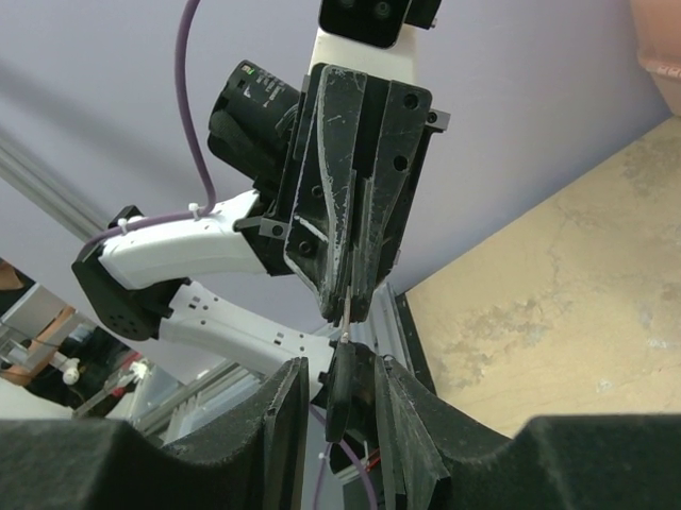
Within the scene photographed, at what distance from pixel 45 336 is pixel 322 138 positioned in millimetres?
1202

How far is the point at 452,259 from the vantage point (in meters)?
0.826

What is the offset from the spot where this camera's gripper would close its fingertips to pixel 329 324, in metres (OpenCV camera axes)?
(-0.022, 0.105, 0.734)

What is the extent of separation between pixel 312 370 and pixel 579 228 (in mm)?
424

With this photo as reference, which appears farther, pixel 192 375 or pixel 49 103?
pixel 192 375

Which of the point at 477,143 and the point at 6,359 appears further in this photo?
the point at 6,359

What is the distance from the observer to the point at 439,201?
0.763m

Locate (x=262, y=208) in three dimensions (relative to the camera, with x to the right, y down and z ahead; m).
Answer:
(-0.064, -0.038, 0.382)

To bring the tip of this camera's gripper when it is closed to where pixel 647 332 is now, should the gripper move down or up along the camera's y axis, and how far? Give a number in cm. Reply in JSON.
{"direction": "down", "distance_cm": 5.4}

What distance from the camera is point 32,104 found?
652 millimetres

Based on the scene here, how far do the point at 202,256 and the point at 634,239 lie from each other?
52.0 centimetres

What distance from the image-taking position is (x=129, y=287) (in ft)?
1.550

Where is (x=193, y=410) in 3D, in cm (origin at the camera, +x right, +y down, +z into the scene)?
(-33.4, 35.3, 104.4)

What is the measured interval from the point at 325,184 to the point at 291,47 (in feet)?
1.631

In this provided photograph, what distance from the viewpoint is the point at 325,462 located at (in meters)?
0.624

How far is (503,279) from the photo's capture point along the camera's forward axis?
2.213 ft

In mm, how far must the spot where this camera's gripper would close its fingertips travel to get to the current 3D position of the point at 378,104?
125

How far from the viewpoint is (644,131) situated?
71.0 cm

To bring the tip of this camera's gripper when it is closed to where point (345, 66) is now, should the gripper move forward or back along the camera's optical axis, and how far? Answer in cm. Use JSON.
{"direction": "forward", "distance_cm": 8.3}

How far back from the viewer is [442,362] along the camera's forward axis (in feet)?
2.110

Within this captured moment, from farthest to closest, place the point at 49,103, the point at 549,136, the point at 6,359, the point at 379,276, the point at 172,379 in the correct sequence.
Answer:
the point at 172,379, the point at 6,359, the point at 549,136, the point at 49,103, the point at 379,276

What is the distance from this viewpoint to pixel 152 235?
43.2cm

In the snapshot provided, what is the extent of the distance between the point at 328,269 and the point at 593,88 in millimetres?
669

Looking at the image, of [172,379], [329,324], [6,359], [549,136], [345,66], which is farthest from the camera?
[172,379]

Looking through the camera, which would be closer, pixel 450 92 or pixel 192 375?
pixel 450 92

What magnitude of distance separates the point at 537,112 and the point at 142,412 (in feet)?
3.936

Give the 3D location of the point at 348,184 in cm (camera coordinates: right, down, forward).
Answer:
(0.4, -3.1, 20.5)
